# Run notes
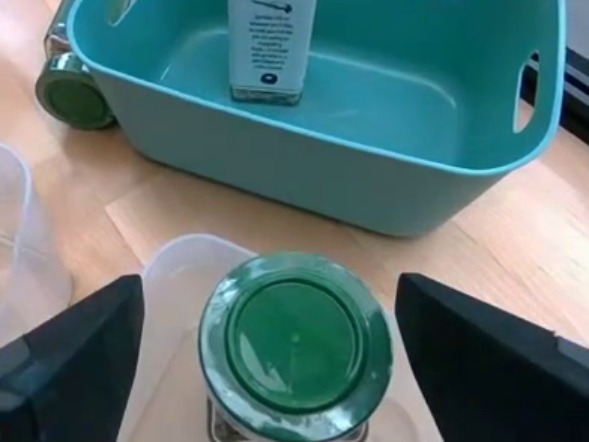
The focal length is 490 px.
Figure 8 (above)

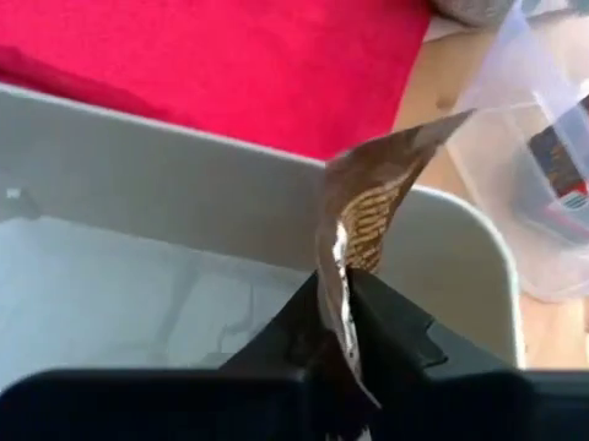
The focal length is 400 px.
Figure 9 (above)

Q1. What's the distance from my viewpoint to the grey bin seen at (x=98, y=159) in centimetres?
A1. Its depth is about 13.1cm.

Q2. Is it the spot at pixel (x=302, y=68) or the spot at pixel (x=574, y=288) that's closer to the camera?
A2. The spot at pixel (x=574, y=288), I think.

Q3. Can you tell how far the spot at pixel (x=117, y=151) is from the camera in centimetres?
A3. Close to 12.5cm.

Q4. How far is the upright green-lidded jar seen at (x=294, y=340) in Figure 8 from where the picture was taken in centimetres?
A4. About 11.6cm from the camera.

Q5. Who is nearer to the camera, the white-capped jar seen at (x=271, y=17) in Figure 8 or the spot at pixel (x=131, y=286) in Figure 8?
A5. The closer one is the spot at pixel (x=131, y=286) in Figure 8.

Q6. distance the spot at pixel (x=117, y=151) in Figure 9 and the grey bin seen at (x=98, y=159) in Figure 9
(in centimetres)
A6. About 1.0cm apart.

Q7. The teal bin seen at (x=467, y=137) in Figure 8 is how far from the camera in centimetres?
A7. Approximately 28.6cm.

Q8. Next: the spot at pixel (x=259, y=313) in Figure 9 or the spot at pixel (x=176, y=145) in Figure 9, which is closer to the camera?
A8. The spot at pixel (x=176, y=145) in Figure 9, I think.

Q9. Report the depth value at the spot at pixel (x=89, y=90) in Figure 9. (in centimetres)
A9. Depth: 19.5cm.

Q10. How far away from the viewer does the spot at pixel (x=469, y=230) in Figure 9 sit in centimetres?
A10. The depth is 12.5cm.

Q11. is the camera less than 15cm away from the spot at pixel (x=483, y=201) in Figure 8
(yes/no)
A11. No.

